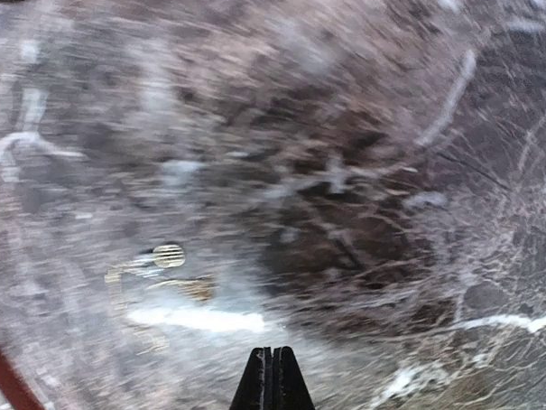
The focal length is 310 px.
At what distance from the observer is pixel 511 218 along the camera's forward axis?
0.089m

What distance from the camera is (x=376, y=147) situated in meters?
0.095

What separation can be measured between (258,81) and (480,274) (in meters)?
0.105

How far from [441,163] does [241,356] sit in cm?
10.7

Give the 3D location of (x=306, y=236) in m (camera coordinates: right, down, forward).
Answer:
(0.011, 0.011, 0.105)

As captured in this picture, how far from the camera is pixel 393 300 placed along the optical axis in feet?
0.336

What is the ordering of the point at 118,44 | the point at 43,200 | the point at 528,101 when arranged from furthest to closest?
the point at 43,200 → the point at 118,44 → the point at 528,101

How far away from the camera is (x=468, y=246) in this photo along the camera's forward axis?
94mm

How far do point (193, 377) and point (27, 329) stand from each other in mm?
132

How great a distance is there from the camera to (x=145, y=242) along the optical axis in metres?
0.118

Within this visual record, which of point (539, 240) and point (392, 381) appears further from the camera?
point (392, 381)

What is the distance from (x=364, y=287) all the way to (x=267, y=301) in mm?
36

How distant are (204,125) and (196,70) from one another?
2.1cm

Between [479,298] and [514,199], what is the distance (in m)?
0.039

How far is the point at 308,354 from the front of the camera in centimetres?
11.2

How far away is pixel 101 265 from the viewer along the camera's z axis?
125mm

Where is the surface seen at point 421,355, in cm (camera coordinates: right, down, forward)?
(5.9, 6.0, 10.4)

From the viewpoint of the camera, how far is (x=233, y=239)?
11.0cm

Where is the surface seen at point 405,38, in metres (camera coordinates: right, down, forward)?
(0.044, -0.056, 0.087)

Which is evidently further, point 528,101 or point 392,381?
point 392,381

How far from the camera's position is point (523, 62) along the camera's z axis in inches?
3.08

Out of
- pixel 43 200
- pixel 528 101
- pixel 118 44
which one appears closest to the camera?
pixel 528 101

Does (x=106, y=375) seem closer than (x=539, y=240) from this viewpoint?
No
